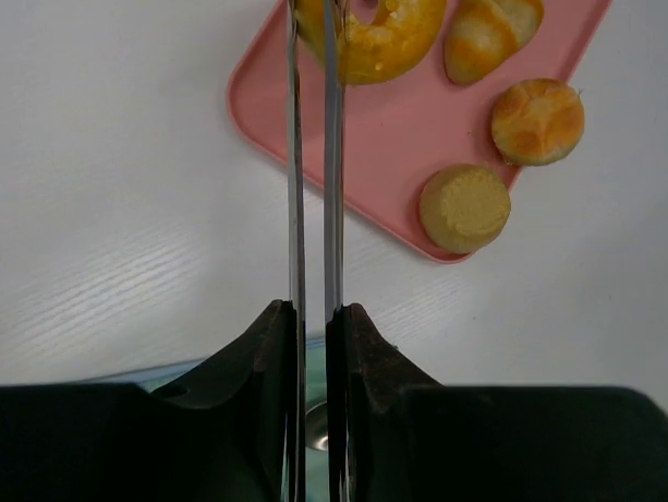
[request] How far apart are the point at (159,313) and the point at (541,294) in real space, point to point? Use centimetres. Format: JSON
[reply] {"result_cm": 30.3}
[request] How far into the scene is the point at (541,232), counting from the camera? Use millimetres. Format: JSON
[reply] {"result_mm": 358}
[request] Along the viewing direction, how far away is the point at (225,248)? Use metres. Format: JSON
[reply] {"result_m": 0.294}
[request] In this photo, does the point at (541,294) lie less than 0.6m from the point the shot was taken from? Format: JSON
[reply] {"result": true}
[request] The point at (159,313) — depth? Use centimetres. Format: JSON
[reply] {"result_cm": 28.5}
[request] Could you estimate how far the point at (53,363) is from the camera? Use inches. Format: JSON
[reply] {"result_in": 10.6}
